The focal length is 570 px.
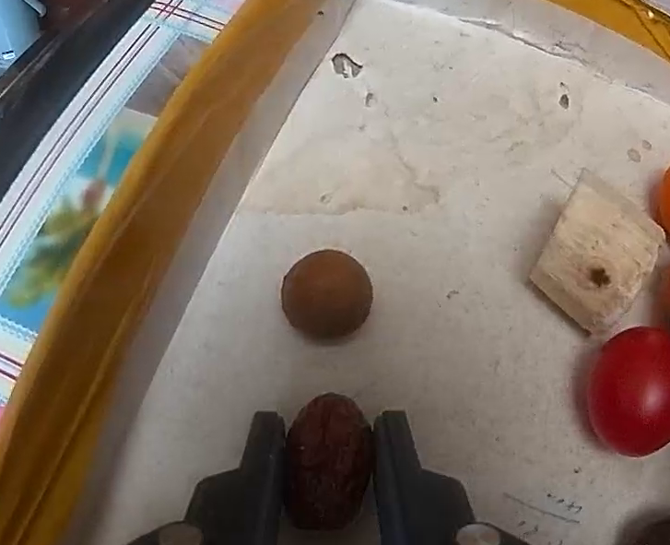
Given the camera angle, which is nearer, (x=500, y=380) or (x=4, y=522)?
(x=4, y=522)

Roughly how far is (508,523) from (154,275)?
0.328 ft

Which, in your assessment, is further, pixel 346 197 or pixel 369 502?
pixel 346 197

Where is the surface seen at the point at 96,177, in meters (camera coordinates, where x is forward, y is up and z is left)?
(0.162, 0.029, 0.073)

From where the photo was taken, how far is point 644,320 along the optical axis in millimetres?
152

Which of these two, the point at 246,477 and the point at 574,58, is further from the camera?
the point at 574,58

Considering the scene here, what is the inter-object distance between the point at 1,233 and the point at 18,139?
0.039m

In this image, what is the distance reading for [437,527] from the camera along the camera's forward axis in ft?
0.267

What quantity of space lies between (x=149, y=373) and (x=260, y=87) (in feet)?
0.266

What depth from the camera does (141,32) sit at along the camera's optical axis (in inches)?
7.73

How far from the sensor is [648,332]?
125mm

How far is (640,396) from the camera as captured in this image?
4.55 inches

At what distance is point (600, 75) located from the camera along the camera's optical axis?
20.6cm

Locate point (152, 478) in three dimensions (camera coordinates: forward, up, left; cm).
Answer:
(11.9, -4.7, 4.2)

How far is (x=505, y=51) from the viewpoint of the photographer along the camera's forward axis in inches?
8.04

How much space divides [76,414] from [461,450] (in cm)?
8.7

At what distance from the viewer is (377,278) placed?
152mm

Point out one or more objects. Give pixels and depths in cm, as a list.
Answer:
- yellow-rimmed tray (170, 165): 11.5 cm
- dark red date (328, 462): 11.1 cm
- brown round fruit (326, 294): 12.7 cm
